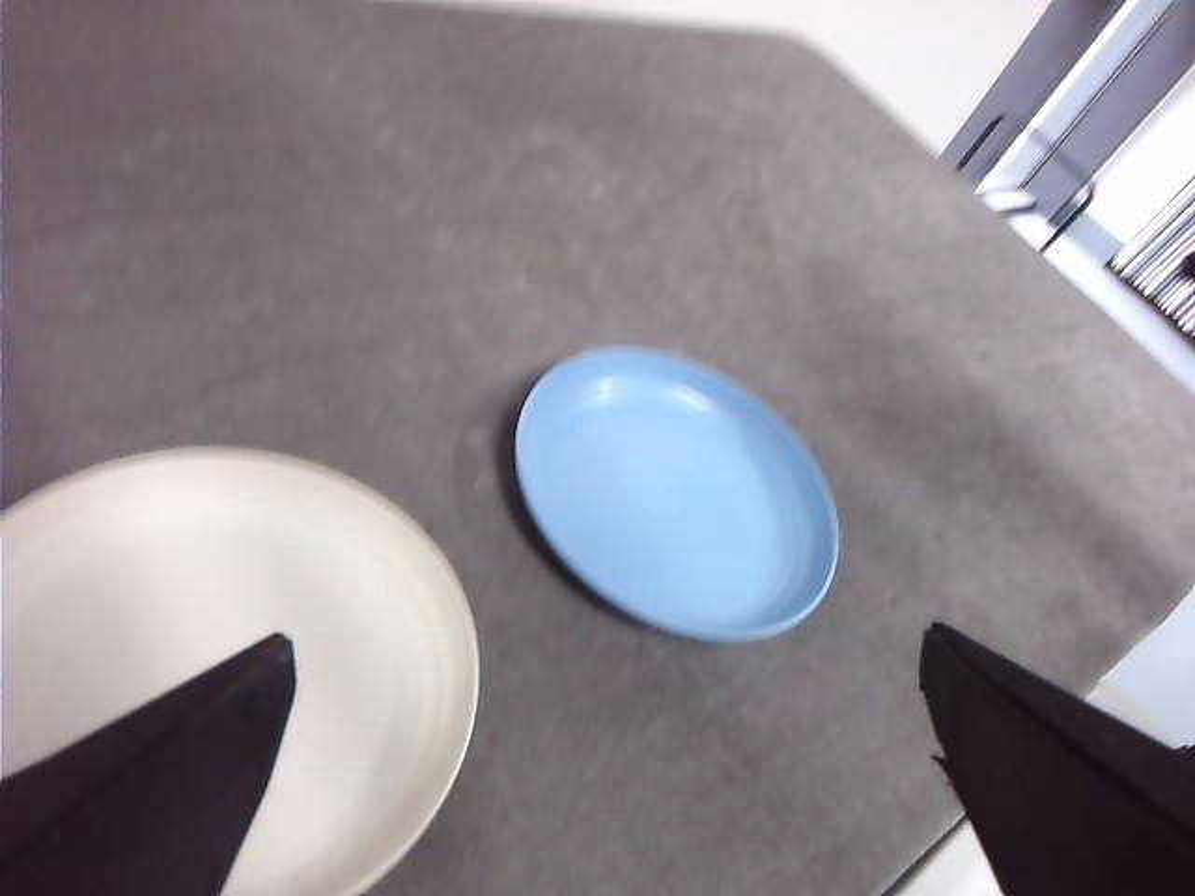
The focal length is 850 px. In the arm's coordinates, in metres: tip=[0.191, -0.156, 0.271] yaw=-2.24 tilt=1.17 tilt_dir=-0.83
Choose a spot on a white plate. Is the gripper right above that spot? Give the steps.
White plate: pixel (208, 635)
Going straight down, the gripper lands: below the image
Gap right in the image ≈ -0.090 m
Gap up in the image ≈ 0.129 m
Image right, in the arm's axes = (cos(yaw), sin(yaw)) = (cos(-2.24), sin(-2.24)) = (-0.620, -0.784)
Image up, in the arm's axes = (-sin(yaw), cos(yaw)) = (0.784, -0.620)
Move = gap right × image right + gap up × image up = -0.090 × (-0.620, -0.784) + 0.129 × (0.784, -0.620) = (0.157, -0.009) m
Target = tip + move = (0.191, -0.156) + (0.157, -0.009) = (0.348, -0.165) m
Length of the move = √(0.157² + (-0.009)²) = 0.157 m
Lined up (within 0.02 m)? 0.157 ≥ 0.02, so no
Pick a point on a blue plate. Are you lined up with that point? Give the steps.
Blue plate: pixel (676, 490)
Going straight down, the gripper lands: below the image
Gap right in the image ≈ 0.128 m
Gap up in the image ≈ 0.273 m
Image right, in the arm's axes = (cos(yaw), sin(yaw)) = (cos(-2.24), sin(-2.24)) = (-0.620, -0.784)
Image up, in the arm's axes = (-sin(yaw), cos(yaw)) = (0.784, -0.620)
Move = gap right × image right + gap up × image up = 0.128 × (-0.620, -0.784) + 0.273 × (0.784, -0.620) = (0.135, -0.270) m
Target = tip + move = (0.191, -0.156) + (0.135, -0.270) = (0.326, -0.426) m
Length of the move = √(0.135² + (-0.270)²) = 0.302 m
Lined up (within 0.02 m)? 0.302 ≥ 0.02, so no
